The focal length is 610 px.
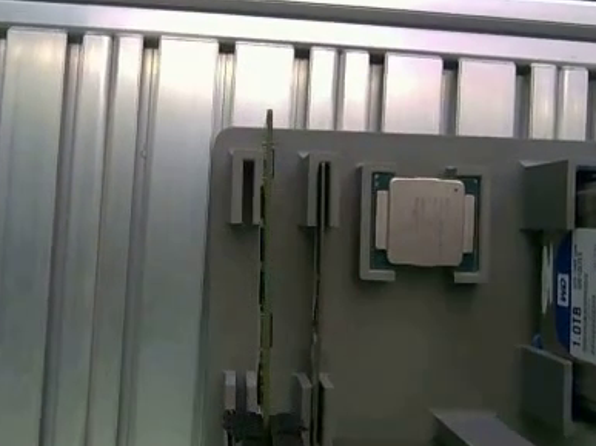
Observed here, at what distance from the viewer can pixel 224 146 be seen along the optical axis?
30.8cm

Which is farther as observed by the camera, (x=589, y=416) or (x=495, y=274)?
(x=495, y=274)

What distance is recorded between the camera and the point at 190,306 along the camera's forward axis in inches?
12.14

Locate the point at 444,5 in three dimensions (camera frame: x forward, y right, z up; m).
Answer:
(0.330, 0.078, 0.117)

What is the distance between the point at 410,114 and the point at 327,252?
3.39 inches

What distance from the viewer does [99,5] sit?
306mm

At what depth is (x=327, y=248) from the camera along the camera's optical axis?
31.2 centimetres

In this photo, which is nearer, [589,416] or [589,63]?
[589,416]

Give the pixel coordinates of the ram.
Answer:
[267, 274]

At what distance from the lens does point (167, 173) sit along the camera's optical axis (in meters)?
0.308

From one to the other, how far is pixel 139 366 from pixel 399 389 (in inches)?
5.24

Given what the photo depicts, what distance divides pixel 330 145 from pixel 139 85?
4.09 inches

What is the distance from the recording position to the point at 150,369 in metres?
0.306

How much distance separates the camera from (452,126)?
332 mm

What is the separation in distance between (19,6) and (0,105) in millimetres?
52

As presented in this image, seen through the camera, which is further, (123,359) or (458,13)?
(458,13)

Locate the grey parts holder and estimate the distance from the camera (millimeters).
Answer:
(390, 366), 317 millimeters

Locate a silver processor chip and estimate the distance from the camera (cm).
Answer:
[428, 222], 30.7 cm

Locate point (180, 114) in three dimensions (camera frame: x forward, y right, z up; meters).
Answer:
(0.310, -0.061, 0.056)

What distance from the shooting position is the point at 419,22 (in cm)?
33.2
